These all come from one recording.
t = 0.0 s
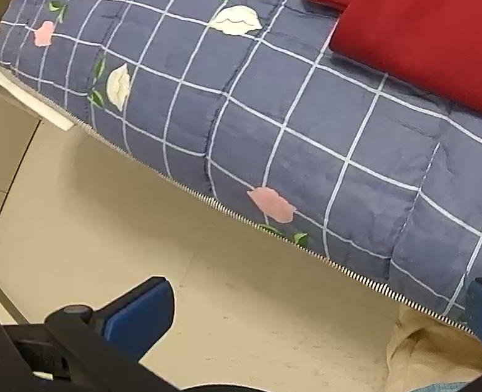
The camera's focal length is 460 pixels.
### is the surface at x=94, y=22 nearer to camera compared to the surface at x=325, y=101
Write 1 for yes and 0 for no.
0

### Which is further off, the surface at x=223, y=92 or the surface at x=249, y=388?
the surface at x=249, y=388

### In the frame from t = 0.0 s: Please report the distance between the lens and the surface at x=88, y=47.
569 mm

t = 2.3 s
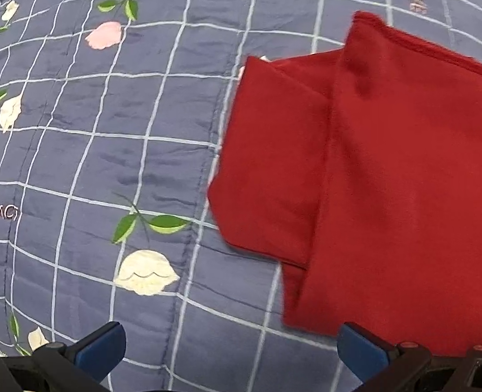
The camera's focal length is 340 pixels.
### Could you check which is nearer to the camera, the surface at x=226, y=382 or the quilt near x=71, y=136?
the surface at x=226, y=382

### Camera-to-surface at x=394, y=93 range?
246 mm

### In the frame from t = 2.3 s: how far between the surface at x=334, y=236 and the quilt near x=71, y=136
274 mm

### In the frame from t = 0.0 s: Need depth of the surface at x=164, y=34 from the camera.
508 mm

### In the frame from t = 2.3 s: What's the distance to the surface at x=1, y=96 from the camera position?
353 mm

